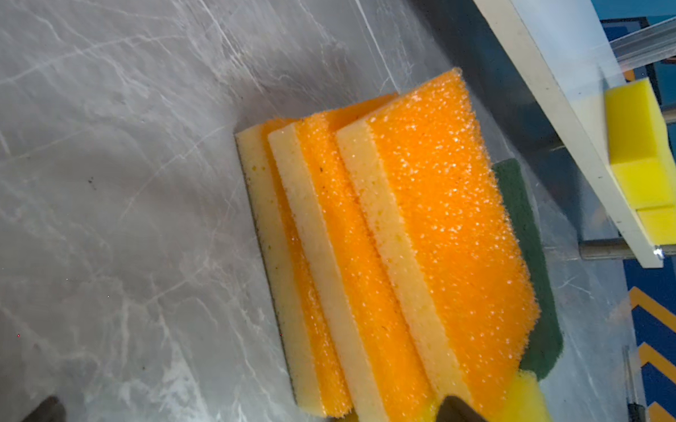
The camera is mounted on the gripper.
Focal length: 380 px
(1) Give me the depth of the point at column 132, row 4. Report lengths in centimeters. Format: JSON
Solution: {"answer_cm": 13.2}
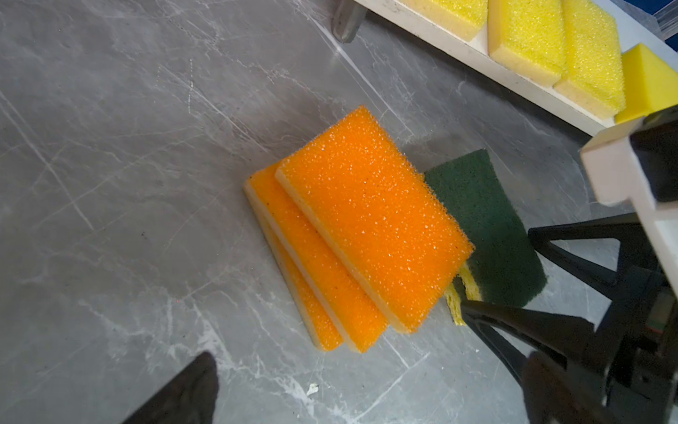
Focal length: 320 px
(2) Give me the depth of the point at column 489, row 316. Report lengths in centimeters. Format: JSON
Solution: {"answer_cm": 18.4}
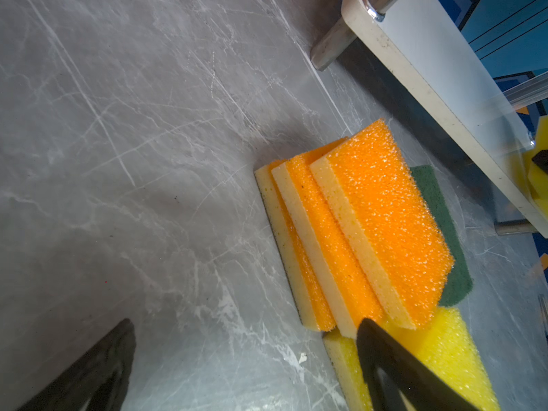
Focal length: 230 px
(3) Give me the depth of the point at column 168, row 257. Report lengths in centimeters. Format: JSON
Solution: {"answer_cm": 13.0}
